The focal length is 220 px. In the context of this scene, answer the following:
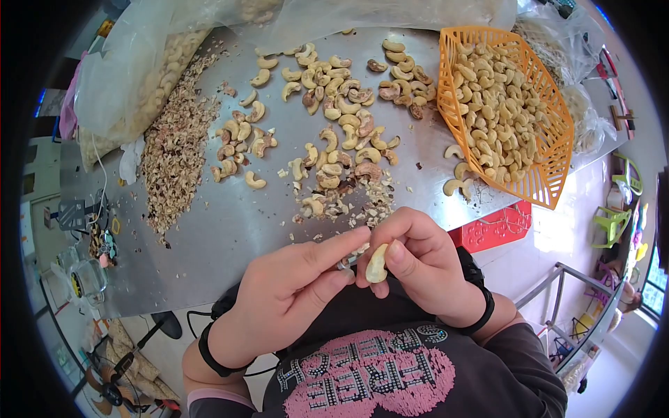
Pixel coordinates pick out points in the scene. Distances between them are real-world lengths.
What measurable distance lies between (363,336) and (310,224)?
14.5 cm

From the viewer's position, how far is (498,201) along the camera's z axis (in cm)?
23.7

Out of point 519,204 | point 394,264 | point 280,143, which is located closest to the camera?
point 394,264

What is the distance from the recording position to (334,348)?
0.210 metres

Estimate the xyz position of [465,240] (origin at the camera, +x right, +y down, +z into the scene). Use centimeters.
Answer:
(29.3, 4.8, 47.5)

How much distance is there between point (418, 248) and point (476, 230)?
0.412 meters

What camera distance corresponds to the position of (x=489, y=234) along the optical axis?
1.552ft

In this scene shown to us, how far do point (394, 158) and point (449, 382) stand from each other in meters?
0.231

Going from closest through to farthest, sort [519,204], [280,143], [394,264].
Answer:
[394,264], [280,143], [519,204]

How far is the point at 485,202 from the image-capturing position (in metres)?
0.236

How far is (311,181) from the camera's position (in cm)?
22.7

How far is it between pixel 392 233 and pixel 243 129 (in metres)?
0.194

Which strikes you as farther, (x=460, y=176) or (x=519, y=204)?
(x=519, y=204)

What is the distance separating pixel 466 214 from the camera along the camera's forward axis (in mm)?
238

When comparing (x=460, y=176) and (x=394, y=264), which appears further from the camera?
(x=460, y=176)

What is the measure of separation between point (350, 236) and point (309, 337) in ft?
0.659

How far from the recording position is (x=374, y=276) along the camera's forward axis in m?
0.141

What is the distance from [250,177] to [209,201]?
0.233 ft

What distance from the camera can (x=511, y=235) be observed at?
479mm

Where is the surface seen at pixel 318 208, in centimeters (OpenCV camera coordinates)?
(-3.0, -1.4, 22.2)

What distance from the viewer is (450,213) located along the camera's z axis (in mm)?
238

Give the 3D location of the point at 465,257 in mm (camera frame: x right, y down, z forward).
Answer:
(147, 45, 236)
